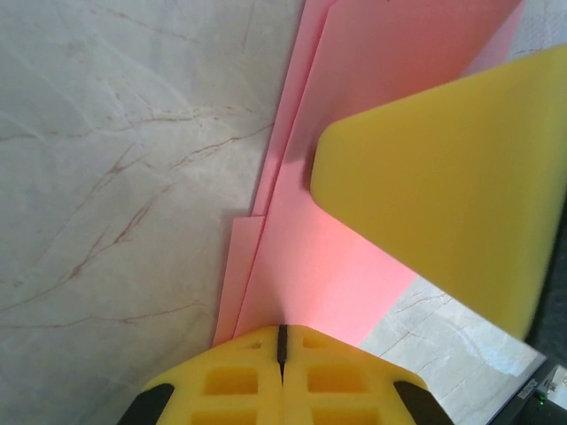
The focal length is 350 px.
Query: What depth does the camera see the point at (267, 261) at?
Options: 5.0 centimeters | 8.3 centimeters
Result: 8.3 centimeters
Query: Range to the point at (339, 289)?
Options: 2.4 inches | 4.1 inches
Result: 4.1 inches
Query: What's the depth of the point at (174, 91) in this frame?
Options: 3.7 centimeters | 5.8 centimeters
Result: 5.8 centimeters
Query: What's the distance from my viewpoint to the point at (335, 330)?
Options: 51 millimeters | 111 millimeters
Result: 111 millimeters
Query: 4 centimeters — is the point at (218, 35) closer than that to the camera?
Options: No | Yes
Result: No
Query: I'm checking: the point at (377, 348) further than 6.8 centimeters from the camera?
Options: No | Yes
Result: Yes
